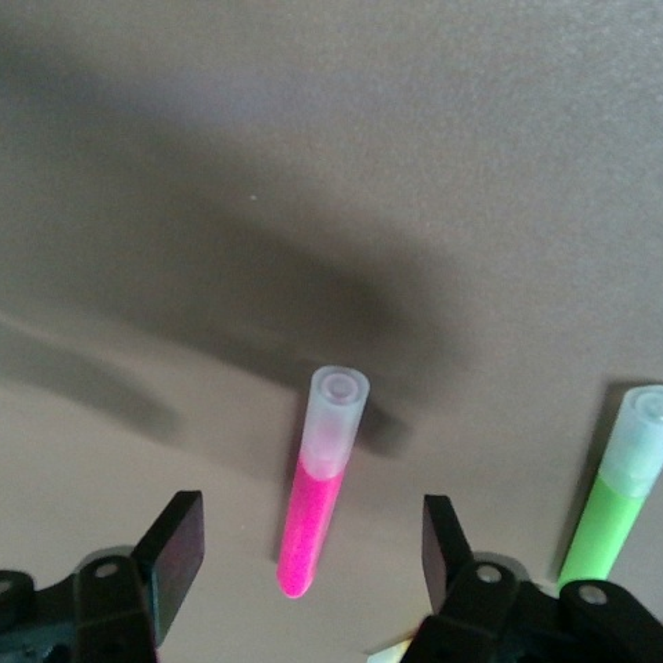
depth of the pink marker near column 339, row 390
In centimeters, please.
14 cm.

Tell me whether the pink marker is above or below the gripper axis in the wrist view, and how far. In centimeters, please.
5 cm up.

By how much, and which way, is the pink marker off to the side of the gripper? In centimeters, please.
1 cm right.

